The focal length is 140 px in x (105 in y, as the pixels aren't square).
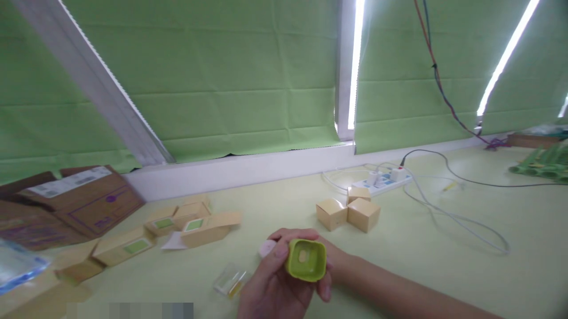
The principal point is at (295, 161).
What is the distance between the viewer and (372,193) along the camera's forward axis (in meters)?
0.437

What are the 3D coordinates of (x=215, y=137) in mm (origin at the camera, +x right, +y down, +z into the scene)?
(-319, -125, 575)

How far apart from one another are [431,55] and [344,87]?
33.2 cm

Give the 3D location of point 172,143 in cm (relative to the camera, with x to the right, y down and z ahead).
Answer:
(-48.1, -9.1, 56.2)

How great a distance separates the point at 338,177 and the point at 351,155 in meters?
0.153

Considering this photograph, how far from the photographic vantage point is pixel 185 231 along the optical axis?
0.311 m

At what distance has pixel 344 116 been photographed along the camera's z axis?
635 mm

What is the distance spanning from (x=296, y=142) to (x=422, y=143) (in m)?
0.613

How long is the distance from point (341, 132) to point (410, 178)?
14.16 inches

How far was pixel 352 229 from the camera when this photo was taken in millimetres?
324

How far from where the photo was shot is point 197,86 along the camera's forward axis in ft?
1.545

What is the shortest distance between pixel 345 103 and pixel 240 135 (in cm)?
47.1

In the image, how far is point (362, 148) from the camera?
63.5 cm

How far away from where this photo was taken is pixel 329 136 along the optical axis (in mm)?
688

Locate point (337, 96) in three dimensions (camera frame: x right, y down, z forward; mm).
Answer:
(170, -357, 599)

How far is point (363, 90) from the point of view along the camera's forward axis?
1.801 ft

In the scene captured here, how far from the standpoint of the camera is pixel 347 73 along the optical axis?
1.811 ft
